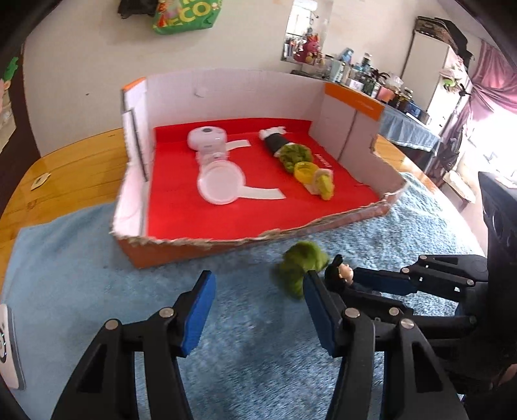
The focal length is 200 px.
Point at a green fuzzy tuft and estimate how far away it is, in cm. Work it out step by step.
Location: (304, 257)
Edge pixels: (284, 286), (317, 244)
Size in pixels = √((317 − 284)² + (286 − 244)²) = 53 px
Physical size ≈ 3.9 cm
Depth = focal length × physical size / size in pixels = 200 × 3.9 / 53 = 14.7 cm
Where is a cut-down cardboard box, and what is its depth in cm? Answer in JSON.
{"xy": [342, 117], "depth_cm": 24.9}
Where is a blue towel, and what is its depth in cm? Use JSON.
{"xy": [259, 362], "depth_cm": 10.7}
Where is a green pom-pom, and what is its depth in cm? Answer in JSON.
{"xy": [291, 153], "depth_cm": 22.8}
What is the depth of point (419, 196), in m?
0.27
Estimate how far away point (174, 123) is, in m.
0.24
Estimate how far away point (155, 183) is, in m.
0.19
